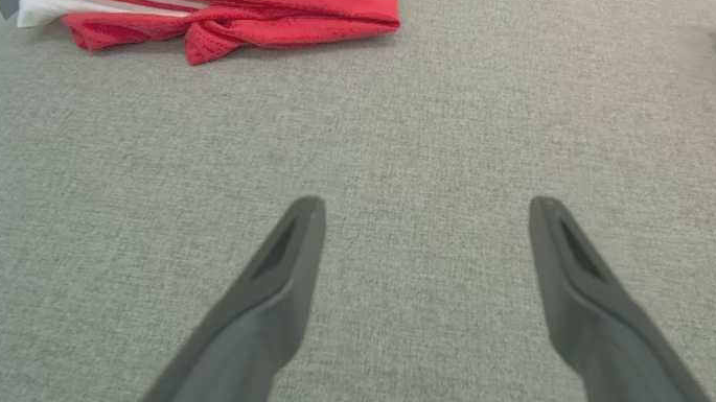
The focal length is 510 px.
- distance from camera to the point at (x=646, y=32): 30.7 cm
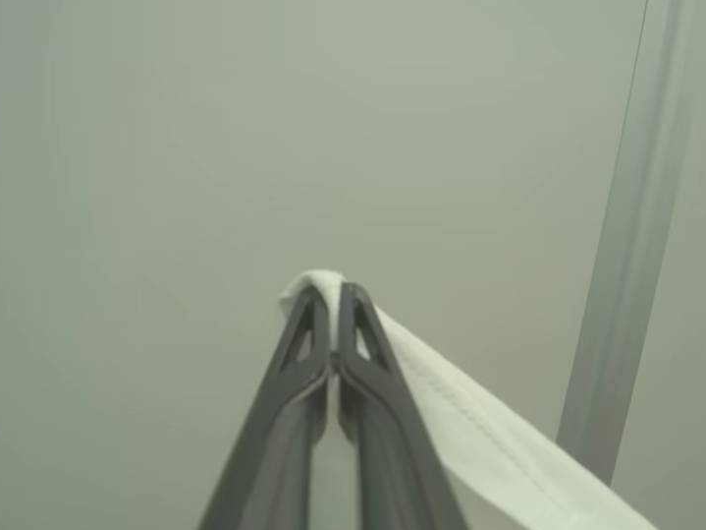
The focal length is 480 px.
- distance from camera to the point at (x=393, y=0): 45.6 cm
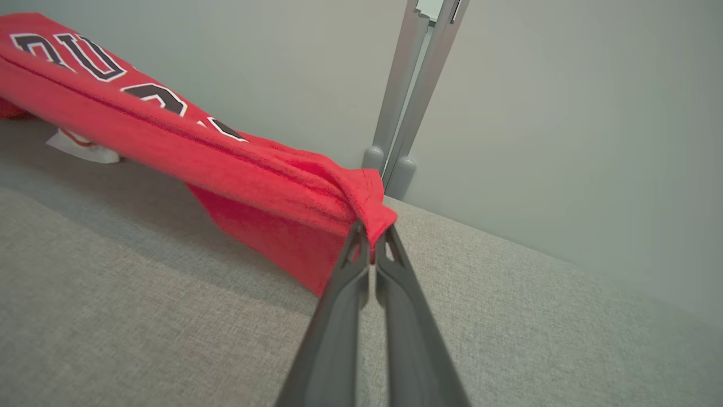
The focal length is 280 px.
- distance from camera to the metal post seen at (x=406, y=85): 45.2 cm
